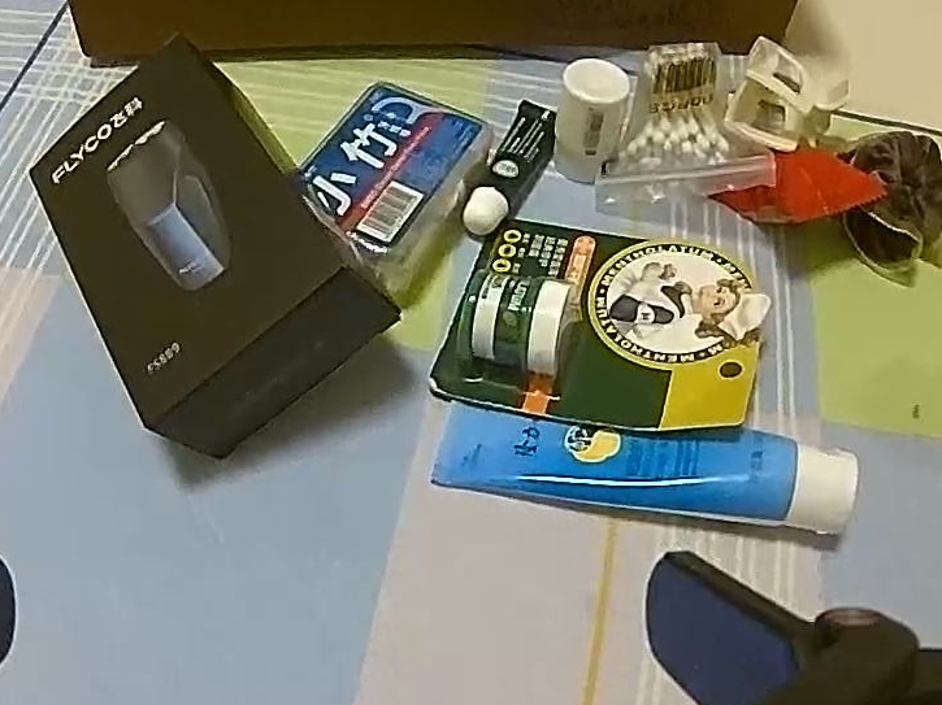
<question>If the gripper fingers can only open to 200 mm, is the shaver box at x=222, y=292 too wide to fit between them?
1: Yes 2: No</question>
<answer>2</answer>
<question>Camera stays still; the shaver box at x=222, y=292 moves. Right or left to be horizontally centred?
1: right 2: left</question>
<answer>1</answer>
